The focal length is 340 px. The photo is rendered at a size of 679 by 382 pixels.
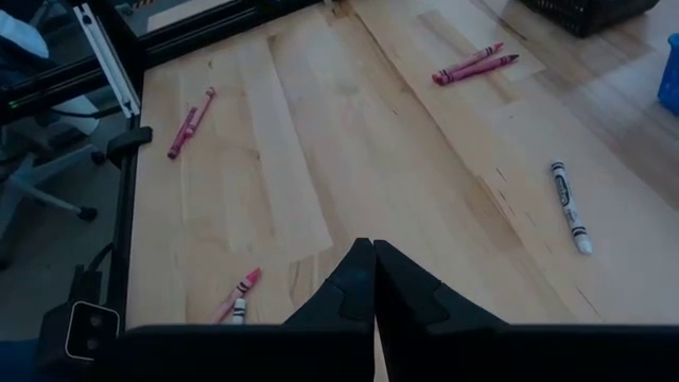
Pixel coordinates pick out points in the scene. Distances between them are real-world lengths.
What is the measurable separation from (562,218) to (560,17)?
0.834 ft

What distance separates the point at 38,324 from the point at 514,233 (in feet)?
5.692

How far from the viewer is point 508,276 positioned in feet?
0.836

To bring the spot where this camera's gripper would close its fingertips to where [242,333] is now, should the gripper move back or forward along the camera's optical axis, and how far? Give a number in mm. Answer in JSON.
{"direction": "back", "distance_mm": 74}

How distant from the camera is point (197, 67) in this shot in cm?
51.0

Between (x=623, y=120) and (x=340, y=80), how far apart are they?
28.9 centimetres

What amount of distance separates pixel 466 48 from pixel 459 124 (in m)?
0.125

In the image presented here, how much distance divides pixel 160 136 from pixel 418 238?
1.141ft

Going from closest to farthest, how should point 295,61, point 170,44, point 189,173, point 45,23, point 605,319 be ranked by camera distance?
point 605,319 < point 189,173 < point 295,61 < point 170,44 < point 45,23

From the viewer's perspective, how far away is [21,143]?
1.826m

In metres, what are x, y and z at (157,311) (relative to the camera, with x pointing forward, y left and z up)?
(0.301, 0.161, -0.103)

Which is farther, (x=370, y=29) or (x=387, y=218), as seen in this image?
(x=370, y=29)

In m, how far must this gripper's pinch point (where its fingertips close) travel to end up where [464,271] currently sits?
0.180

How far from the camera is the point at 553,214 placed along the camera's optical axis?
0.273m

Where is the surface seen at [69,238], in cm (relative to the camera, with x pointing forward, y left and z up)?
(154.3, 122.7, -20.2)

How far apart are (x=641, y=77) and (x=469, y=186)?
20.6 centimetres

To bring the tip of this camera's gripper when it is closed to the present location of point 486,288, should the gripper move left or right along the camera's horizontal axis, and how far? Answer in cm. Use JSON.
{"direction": "right", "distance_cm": 9.6}

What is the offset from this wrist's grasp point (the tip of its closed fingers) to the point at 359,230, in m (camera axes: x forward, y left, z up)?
(0.193, -0.005, -0.014)

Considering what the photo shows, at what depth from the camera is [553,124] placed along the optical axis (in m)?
0.321

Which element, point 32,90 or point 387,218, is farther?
point 32,90

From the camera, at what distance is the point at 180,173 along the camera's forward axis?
0.392 meters

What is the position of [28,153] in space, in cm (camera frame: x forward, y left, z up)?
(180.9, 165.7, 21.2)

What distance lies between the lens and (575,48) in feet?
1.214

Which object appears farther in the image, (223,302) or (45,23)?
(45,23)

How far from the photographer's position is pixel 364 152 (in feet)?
1.153

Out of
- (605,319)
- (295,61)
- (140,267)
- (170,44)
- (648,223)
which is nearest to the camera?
(605,319)

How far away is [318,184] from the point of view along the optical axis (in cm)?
34.1
